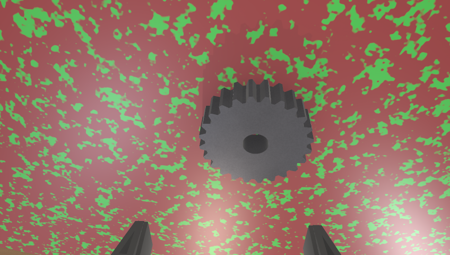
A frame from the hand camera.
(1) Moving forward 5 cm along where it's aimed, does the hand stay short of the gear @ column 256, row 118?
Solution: yes
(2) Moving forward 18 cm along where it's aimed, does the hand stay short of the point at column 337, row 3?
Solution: no
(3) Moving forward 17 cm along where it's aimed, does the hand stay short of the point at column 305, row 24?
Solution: no
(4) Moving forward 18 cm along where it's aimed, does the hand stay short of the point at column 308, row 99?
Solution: no
